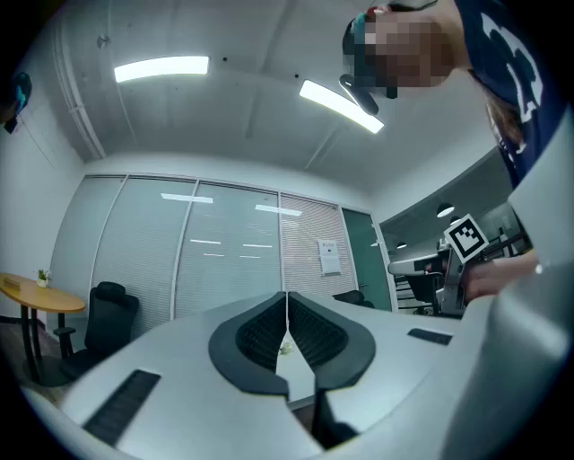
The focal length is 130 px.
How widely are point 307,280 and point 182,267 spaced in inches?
53.39

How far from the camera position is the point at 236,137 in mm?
2124

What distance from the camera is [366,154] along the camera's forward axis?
2615 mm

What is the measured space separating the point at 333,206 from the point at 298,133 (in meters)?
1.575

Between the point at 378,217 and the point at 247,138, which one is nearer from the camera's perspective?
the point at 247,138

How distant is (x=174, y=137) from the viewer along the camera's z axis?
165.3 centimetres

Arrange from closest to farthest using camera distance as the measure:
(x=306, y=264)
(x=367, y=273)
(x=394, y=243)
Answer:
(x=306, y=264), (x=367, y=273), (x=394, y=243)

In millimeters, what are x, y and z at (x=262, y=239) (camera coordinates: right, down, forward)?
(-286, 132, 1548)

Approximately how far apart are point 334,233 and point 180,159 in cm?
254.5

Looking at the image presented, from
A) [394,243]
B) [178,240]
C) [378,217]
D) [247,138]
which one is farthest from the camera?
[394,243]

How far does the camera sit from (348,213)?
7.623ft

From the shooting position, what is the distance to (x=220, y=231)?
1.406m

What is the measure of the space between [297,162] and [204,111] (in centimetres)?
192.5

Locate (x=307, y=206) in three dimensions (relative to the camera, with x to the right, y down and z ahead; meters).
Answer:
(0.304, -0.330, 2.016)

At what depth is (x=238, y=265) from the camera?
1.336 metres

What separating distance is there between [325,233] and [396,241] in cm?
565.3

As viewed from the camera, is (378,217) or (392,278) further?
(378,217)

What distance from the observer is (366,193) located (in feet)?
9.400

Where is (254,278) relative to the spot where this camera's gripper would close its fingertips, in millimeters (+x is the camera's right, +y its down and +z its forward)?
(-349, 477, 1228)

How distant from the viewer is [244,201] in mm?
1666

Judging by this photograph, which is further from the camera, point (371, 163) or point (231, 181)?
point (371, 163)

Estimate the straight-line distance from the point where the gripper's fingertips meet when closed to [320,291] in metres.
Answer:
1.640

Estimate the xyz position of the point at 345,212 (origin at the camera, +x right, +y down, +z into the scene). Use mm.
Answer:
(1051, -279, 2307)

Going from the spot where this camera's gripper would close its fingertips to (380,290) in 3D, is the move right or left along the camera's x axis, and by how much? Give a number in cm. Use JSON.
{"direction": "right", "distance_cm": 157.8}

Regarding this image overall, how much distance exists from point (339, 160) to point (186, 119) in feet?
10.459

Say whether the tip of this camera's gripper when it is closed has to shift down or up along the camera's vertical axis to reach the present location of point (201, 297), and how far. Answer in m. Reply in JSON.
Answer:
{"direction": "down", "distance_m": 0.611}

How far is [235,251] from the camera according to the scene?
1.387 metres
